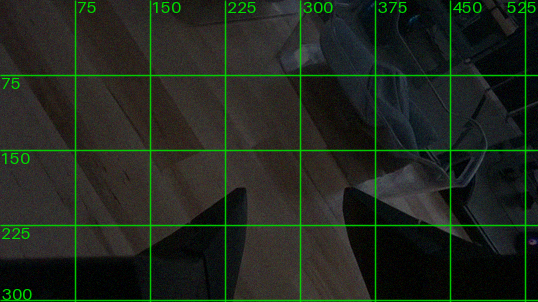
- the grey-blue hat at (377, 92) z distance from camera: 29.5 cm.
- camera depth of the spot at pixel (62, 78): 19.9 cm.
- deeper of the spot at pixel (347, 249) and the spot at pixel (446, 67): The spot at pixel (446, 67).
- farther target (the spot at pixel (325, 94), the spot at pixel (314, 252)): The spot at pixel (325, 94).
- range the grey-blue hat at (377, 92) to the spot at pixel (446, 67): 300.4 cm.
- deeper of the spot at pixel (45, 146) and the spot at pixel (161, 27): The spot at pixel (161, 27).
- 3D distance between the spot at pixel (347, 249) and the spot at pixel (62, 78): 29.8 cm.
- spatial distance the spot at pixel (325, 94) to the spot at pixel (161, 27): 21.6 cm.
